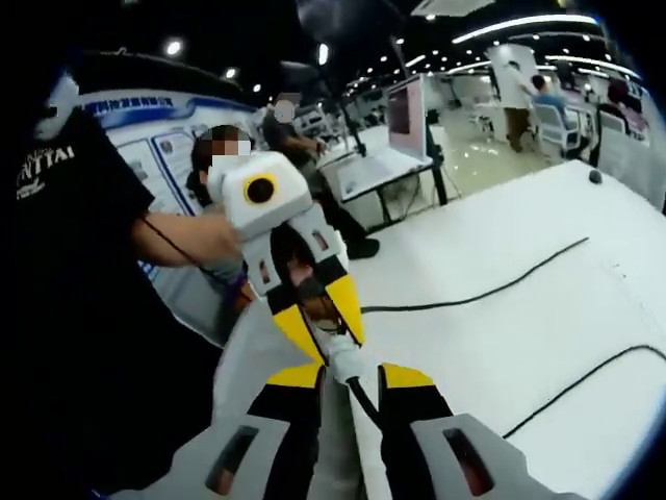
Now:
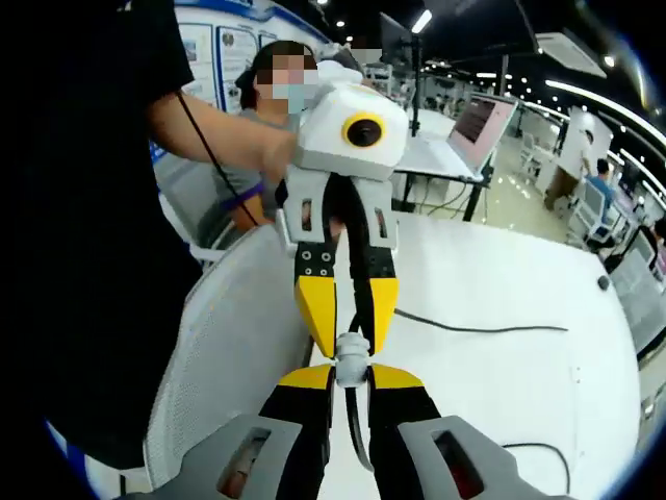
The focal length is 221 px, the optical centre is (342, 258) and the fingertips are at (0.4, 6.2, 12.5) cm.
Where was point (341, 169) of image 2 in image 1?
[271, 223]
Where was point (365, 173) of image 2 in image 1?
[289, 213]
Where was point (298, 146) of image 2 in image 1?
[232, 227]
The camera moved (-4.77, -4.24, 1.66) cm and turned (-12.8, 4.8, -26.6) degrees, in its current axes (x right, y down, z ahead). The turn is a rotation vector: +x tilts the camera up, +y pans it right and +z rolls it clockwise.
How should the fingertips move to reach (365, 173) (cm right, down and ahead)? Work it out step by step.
Match in image 1: (289, 213)
Lens distortion: small
Without the rotation = (289, 213) rotated by (12.8, -4.8, 26.6) degrees = (305, 132)
Parallax in x = 305 - 365 = -60 px
Pixels from centre = 305 - 342 = -37 px
Depth = (focal length · move right - pixels from centre · move ahead) / parallax = (221 · (-4.77) - (-37) · 1.66) / (-60) = (-1054.17 - (-61.42)) / (-60) = -992.75 / (-60) = 16.5 cm
Right of the camera ≈ 1.8 cm
Down from the camera ≈ -6.8 cm
From the fingertips = (right, down, depth) - fingertips = (1.8, -6.8, 16.5) - (0.4, 6.2, 12.5) = (1.4, -13.0, 4.0) cm
Between the fingers? no
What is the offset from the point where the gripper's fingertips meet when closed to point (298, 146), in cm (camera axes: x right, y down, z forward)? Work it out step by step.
Match in image 1: (232, 227)
Lens distortion: too large to triangulate
Estimated depth ≈ 13.2 cm
Right of the camera ≈ -3.0 cm
Down from the camera ≈ -7.5 cm
From the fingertips = (right, down, depth) - fingertips = (-3.0, -7.5, 13.2) - (0.4, 6.2, 12.5) = (-3.4, -13.7, 0.7) cm
Between the fingers? no
